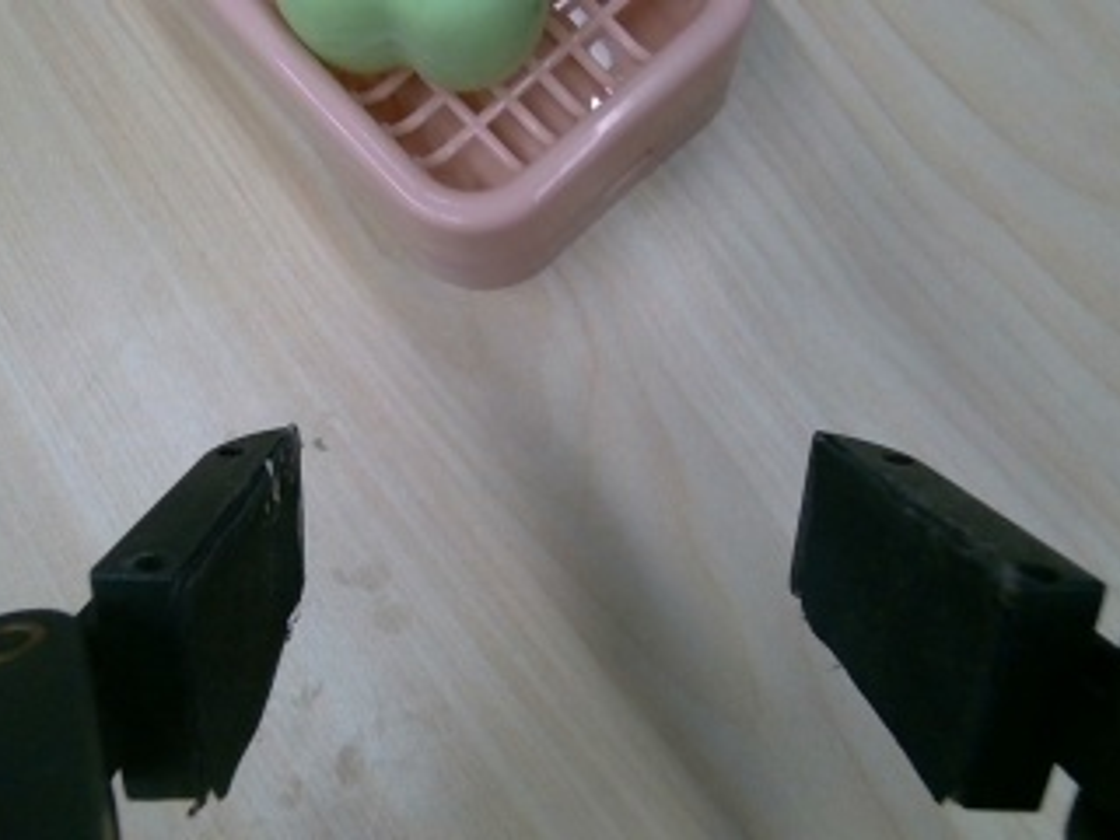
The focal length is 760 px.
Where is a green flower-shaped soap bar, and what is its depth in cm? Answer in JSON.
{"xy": [463, 40], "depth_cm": 13.1}
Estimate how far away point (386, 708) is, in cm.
16.3
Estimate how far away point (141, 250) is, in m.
0.18
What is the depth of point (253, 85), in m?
0.18
